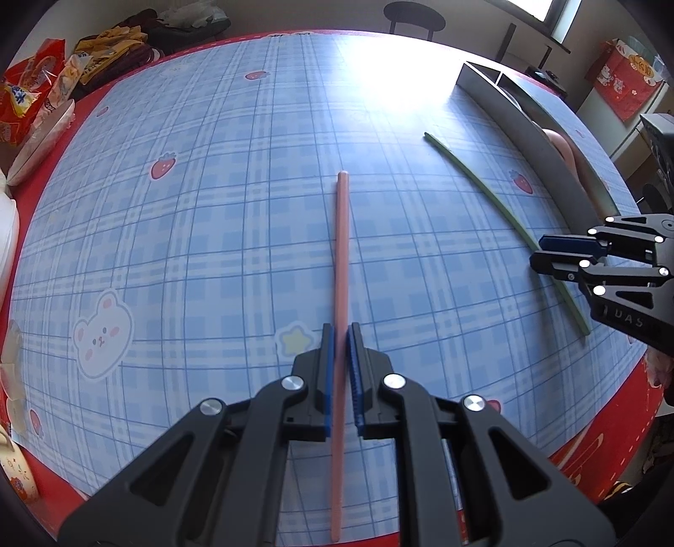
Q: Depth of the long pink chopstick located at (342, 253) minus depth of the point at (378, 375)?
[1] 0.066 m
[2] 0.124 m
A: [1] 0.066 m
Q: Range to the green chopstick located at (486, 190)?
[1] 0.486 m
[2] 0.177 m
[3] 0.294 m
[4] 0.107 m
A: [2] 0.177 m
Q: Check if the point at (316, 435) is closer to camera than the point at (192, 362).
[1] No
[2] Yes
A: [2] Yes
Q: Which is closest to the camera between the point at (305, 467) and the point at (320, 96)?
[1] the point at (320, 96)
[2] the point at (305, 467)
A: [2] the point at (305, 467)
